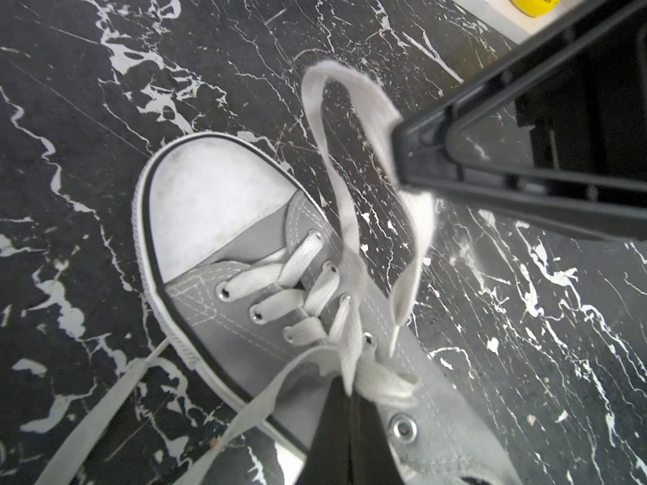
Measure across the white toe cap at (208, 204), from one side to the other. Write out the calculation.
Real span ≈ 4.5 cm
Edge pixels: (171, 149), (232, 239)
Span in pixels = √((232 − 171)² + (239 − 149)²) = 109 px
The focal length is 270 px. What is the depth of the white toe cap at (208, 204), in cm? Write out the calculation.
Distance from the camera = focal length × real span / span in pixels = 270 × 4.5 / 109 = 11.1 cm
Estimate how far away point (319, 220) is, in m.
0.132
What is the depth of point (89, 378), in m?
0.116
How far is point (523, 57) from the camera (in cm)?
7.4
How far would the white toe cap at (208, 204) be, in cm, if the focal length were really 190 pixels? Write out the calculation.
Distance from the camera = focal length × real span / span in pixels = 190 × 4.5 / 109 = 7.8 cm
